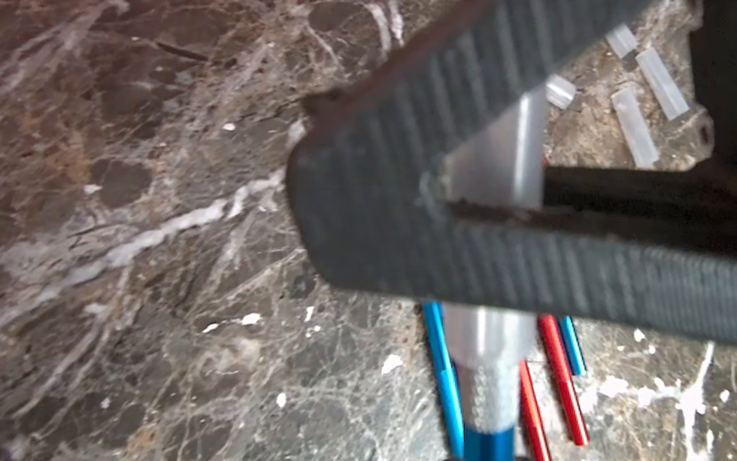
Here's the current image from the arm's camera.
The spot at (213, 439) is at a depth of 19 cm.
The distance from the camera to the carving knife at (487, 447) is 8 cm.
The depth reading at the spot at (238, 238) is 20 cm.
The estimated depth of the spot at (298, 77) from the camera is 21 cm.
